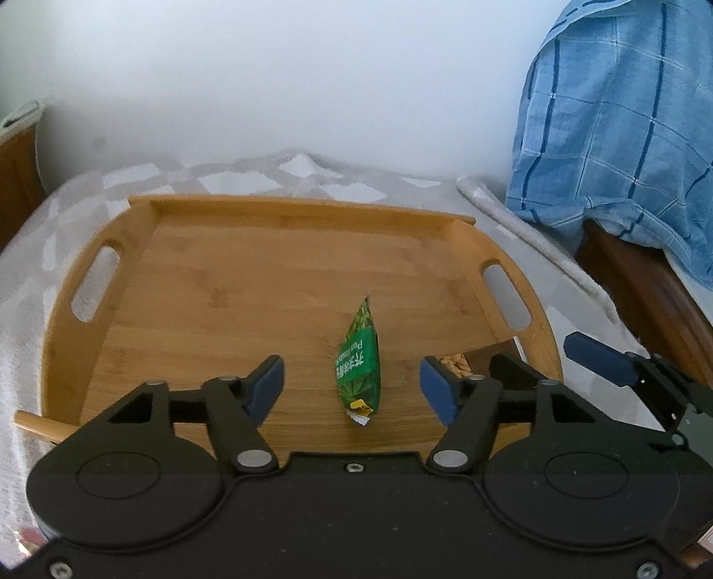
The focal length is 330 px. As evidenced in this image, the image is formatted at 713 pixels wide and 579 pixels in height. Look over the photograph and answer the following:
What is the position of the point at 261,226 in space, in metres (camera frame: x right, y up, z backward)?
(-0.094, 0.063, -0.321)

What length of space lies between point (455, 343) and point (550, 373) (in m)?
0.081

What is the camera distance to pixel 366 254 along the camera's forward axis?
319mm

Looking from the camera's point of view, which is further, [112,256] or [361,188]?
[361,188]

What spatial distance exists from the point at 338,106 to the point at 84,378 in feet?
1.605

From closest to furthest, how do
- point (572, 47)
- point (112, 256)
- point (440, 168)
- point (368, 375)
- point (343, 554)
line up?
point (343, 554) → point (368, 375) → point (112, 256) → point (572, 47) → point (440, 168)

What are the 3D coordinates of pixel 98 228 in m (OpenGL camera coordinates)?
(-0.289, 0.068, -0.290)

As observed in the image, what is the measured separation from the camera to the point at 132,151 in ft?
1.479

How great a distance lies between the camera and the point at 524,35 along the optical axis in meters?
0.375

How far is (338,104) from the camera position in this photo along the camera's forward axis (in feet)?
1.537

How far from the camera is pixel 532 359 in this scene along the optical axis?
0.767 ft

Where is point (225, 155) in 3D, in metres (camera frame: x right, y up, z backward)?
(-0.218, 0.223, -0.499)

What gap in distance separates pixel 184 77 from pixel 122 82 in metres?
0.116

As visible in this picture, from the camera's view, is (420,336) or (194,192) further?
(194,192)

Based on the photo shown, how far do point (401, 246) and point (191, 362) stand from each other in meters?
0.228

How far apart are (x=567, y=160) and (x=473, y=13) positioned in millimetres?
286

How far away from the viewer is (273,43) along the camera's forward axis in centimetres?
38.5

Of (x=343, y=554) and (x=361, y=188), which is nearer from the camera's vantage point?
(x=343, y=554)

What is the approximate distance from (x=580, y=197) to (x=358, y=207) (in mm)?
404

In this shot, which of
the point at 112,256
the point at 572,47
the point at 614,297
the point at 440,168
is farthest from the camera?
the point at 440,168

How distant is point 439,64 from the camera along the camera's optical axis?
42.6 centimetres

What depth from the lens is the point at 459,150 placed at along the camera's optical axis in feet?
1.764

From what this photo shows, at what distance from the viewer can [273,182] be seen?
1.438 feet
